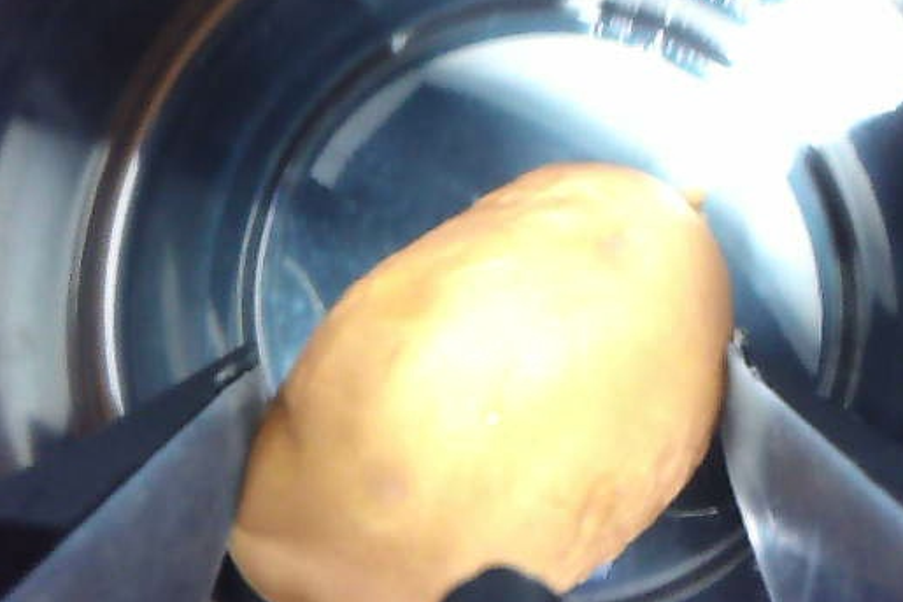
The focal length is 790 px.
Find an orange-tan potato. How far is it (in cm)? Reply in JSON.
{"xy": [512, 336], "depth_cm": 10.5}
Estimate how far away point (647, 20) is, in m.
0.174
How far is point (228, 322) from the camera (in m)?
0.173
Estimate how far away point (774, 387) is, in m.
0.115
